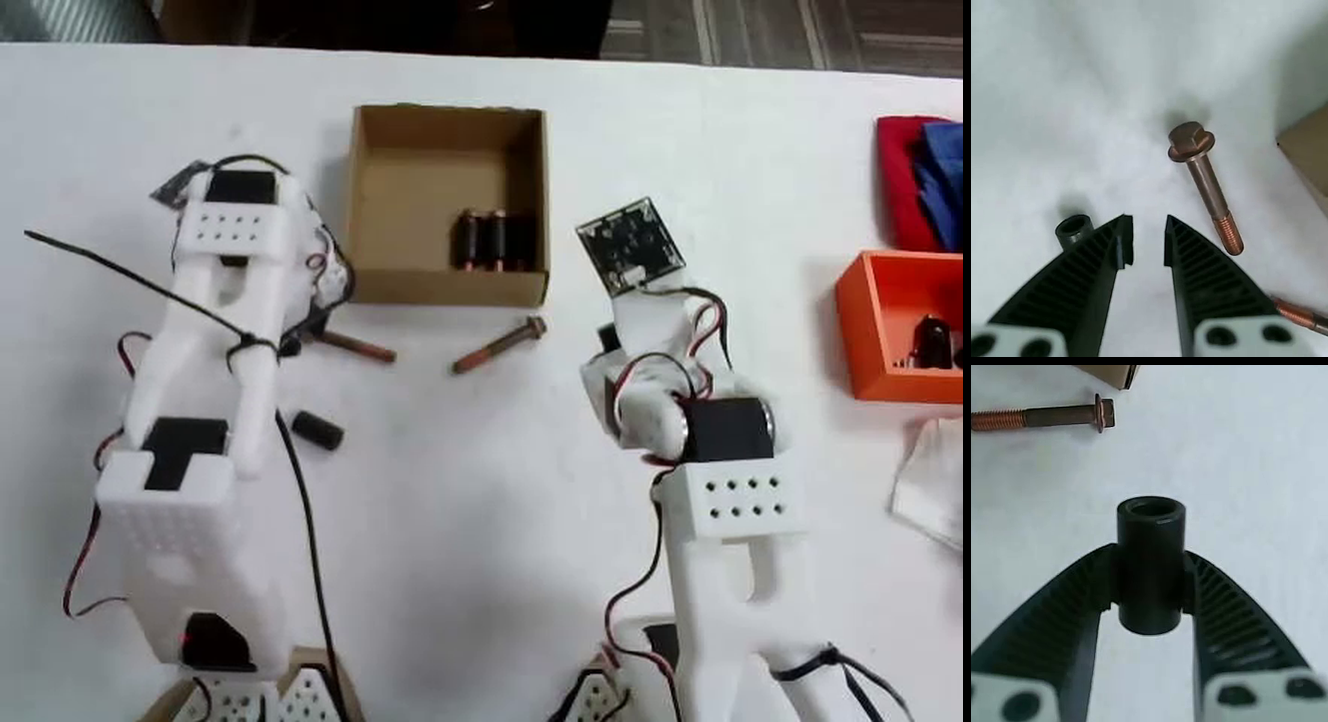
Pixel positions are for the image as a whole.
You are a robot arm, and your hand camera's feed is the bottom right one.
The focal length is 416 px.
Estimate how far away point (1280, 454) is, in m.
0.249
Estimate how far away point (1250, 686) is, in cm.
7.7
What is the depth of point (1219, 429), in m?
0.244
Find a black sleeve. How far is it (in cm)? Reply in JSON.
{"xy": [1149, 527], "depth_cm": 11.9}
